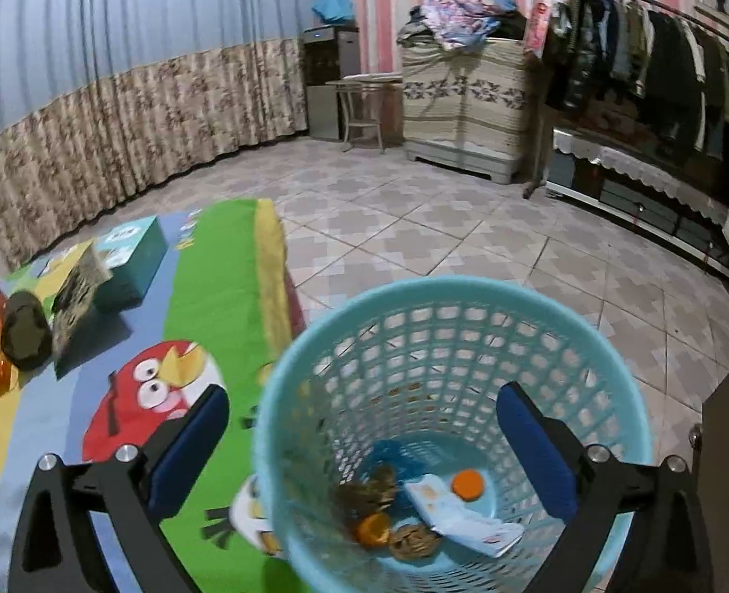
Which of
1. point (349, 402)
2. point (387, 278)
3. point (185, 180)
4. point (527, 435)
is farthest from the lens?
point (185, 180)

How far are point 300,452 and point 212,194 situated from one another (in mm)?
1966

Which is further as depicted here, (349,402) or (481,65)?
(481,65)

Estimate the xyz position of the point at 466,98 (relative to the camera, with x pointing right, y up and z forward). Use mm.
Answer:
(574, 1107, 1532)

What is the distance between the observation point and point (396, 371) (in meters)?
0.295

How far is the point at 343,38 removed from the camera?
2007 mm

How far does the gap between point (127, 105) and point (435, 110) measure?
2066 millimetres

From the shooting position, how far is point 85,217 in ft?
5.341

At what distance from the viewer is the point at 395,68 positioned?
6.998ft

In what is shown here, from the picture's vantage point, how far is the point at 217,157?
243.6 cm

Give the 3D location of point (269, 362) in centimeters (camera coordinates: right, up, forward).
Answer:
(-6.9, -4.8, 23.1)

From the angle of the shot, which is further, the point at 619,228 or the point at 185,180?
the point at 185,180

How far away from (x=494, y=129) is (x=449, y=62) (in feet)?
1.534

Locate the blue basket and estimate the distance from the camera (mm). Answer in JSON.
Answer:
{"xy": [467, 312], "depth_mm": 263}

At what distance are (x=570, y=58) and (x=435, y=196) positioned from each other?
110.5cm

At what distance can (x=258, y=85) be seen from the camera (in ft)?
7.204

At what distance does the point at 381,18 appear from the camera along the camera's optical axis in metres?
1.894

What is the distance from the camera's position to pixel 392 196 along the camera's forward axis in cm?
158.3
